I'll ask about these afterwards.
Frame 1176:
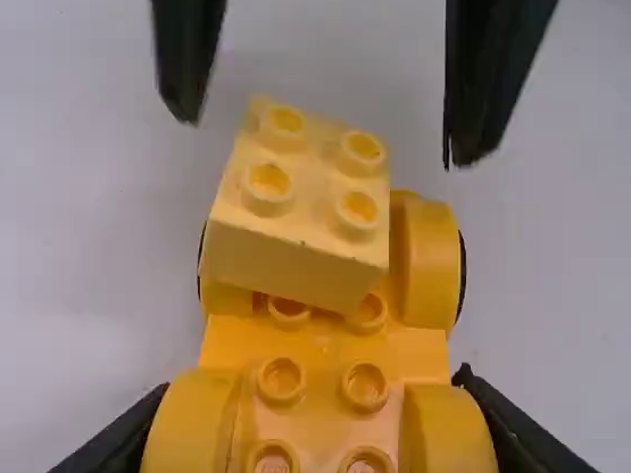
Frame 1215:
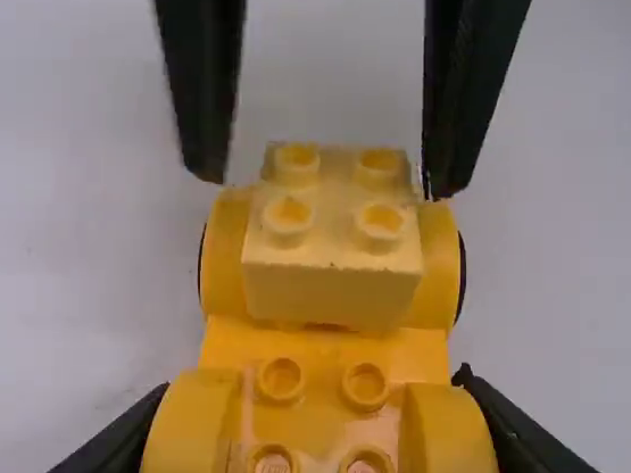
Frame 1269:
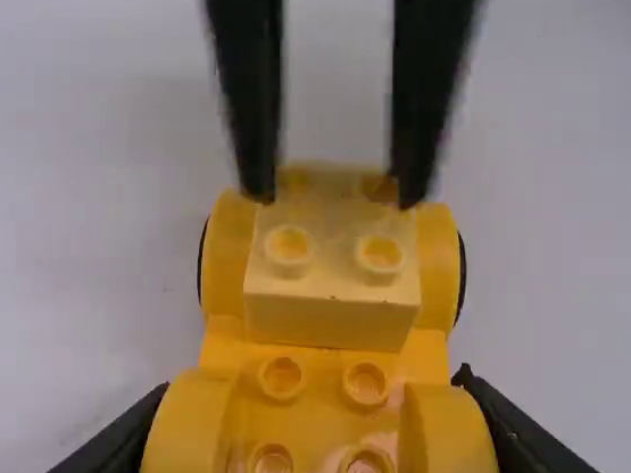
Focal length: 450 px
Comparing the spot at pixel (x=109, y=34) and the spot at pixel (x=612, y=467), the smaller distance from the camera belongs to the spot at pixel (x=612, y=467).
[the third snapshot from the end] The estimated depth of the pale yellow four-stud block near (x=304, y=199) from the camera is 0.082 m.
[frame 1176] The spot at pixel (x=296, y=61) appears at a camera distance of 0.197 m.
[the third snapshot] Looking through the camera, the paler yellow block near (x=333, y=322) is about 0.084 m away.
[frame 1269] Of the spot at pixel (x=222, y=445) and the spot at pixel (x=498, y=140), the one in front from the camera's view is the spot at pixel (x=222, y=445).
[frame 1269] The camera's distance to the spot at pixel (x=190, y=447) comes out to 0.068 m.
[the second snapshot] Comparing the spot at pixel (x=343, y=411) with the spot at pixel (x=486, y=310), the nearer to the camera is the spot at pixel (x=343, y=411).
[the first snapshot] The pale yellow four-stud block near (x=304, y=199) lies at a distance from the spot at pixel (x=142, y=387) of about 0.062 m.
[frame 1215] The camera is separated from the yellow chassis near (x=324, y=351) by 0.091 m.
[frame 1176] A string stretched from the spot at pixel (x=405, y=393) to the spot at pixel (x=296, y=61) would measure 0.158 m.
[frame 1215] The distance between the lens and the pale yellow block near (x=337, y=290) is 0.082 m.
